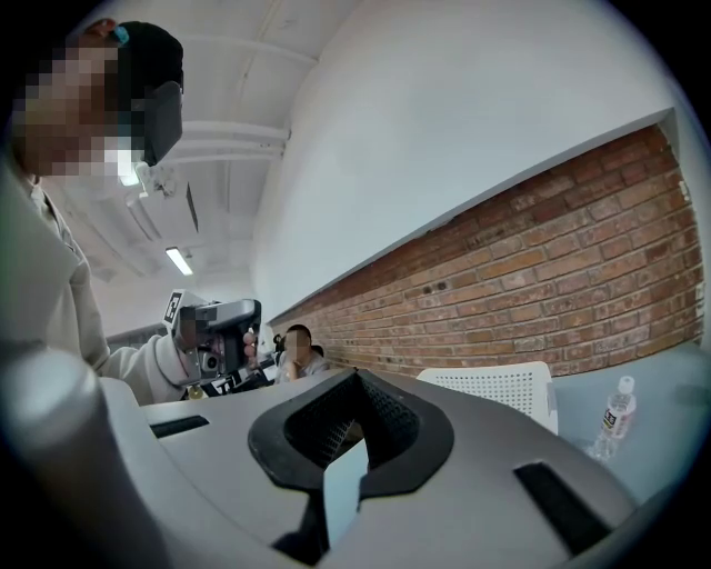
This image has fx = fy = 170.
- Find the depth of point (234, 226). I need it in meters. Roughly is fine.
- 2.39 meters.
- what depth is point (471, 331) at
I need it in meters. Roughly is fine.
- 0.59 meters.
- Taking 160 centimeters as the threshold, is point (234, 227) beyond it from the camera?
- Yep.
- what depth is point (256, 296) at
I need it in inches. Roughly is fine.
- 142 inches.
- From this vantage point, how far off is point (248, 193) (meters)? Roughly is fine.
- 1.91 meters.
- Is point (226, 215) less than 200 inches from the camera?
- Yep.
